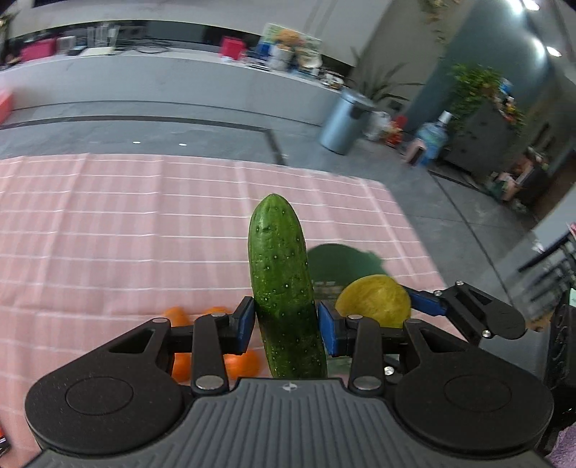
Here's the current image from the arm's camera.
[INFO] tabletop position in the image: (108, 234)
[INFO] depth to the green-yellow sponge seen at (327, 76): not found
